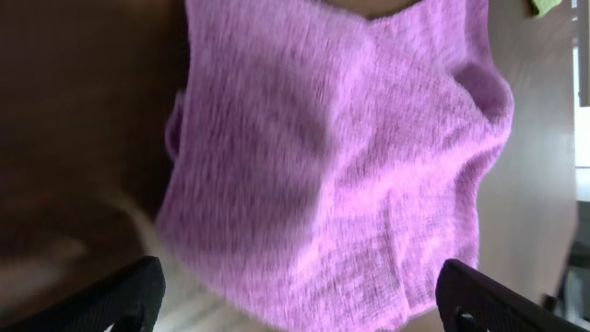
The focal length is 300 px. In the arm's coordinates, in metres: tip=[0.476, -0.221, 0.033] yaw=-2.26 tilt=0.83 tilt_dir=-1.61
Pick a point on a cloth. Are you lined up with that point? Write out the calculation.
Cloth: at (338, 125)
Going straight down, the gripper lands at: (268, 262)
Gap right in the picture ≈ 0.042 m
Gap up in the picture ≈ 0.053 m
Picture right, in the arm's axes = (cos(yaw), sin(yaw)) = (cos(-2.26), sin(-2.26)) = (-0.636, -0.772)
Picture up, in the arm's axes = (-sin(yaw), cos(yaw)) = (0.772, -0.636)
Move = gap right × picture right + gap up × picture up = 0.042 × (-0.636, -0.772) + 0.053 × (0.772, -0.636) = (0.014, -0.066) m
New position = tip + move = (0.476, -0.221) + (0.014, -0.066) = (0.490, -0.287) m
Distance to move = √(0.014² + (-0.066)²) = 0.067 m
Lined up (within 0.02 m)? 0.067 ≥ 0.02, so no
